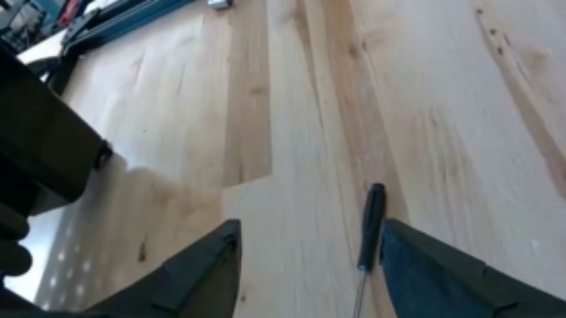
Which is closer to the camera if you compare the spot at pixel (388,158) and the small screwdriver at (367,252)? The small screwdriver at (367,252) is nearer the lens.
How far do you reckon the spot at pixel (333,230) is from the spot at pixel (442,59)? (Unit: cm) My estimate is 15.2 cm.
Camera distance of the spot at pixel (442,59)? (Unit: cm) Depth: 27.5 cm.
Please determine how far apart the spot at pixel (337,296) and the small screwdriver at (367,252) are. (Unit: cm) That's roughly 3.1 cm.
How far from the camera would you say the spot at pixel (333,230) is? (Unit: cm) Its depth is about 23.3 cm.
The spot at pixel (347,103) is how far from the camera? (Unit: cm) Its depth is about 28.9 cm.
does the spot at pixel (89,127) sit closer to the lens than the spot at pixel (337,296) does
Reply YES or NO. NO
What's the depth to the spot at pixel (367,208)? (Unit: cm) Depth: 22.7 cm.
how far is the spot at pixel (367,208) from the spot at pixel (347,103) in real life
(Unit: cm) It comes to 9.7 cm.
